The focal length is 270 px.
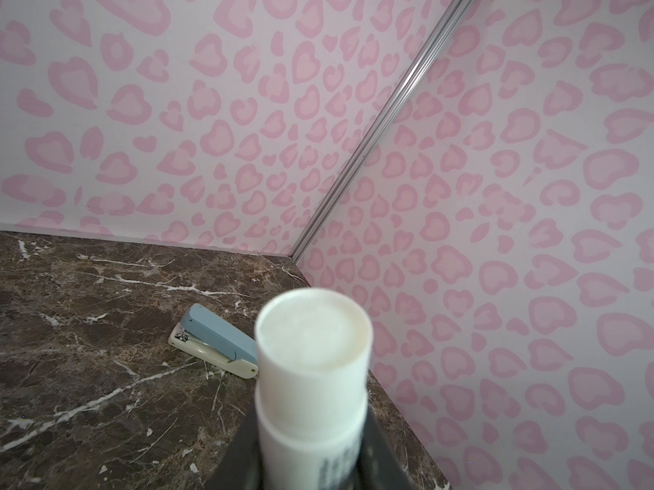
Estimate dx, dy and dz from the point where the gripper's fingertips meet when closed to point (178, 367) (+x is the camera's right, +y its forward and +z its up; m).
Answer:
(-0.219, 0.309, -0.124)

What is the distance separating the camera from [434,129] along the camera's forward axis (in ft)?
2.42

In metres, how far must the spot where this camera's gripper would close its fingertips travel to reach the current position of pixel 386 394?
0.66

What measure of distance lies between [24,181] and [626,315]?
40.46 inches

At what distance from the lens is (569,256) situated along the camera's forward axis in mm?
572

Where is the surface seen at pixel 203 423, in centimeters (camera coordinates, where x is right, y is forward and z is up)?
(-17.2, 36.8, -23.1)

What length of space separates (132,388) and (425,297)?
0.62m

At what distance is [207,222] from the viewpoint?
656 mm

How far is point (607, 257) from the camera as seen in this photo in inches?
21.36

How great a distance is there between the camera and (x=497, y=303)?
2.063 feet

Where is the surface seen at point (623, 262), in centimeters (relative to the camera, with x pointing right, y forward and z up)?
(52.6, 53.2, -2.9)

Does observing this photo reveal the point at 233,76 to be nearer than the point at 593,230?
Yes

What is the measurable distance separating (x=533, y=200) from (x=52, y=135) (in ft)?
2.89

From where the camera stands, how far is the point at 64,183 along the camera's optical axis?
0.43 metres

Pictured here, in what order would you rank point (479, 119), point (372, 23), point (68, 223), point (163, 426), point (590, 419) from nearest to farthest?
point (163, 426), point (68, 223), point (590, 419), point (372, 23), point (479, 119)

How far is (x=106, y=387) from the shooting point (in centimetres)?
32.6

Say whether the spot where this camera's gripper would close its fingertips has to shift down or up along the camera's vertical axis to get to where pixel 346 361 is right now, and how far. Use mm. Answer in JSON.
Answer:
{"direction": "up", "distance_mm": 30}

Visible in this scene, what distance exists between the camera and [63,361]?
1.036 ft

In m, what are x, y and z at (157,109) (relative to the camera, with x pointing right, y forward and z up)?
(-0.295, 0.454, 0.220)

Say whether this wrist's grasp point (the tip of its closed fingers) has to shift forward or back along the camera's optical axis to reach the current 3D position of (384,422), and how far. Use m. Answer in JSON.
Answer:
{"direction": "back", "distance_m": 0.018}

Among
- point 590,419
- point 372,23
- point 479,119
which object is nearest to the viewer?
point 590,419

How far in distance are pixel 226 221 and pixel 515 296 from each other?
682 mm

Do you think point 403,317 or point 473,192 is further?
point 403,317

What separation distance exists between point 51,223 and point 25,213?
3.5 centimetres

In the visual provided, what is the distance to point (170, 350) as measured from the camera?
0.41m

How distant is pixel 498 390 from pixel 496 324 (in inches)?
5.06
